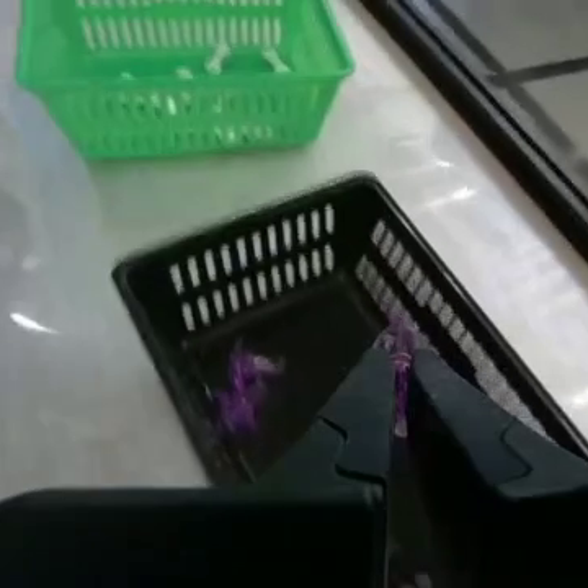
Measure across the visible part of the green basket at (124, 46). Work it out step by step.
True size ≈ 14.1 cm
Edge pixels: (18, 79), (342, 79)
Size in the image = 342 - 18 = 324 px
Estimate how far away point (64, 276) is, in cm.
24.0
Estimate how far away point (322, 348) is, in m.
0.24
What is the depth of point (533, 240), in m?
0.30
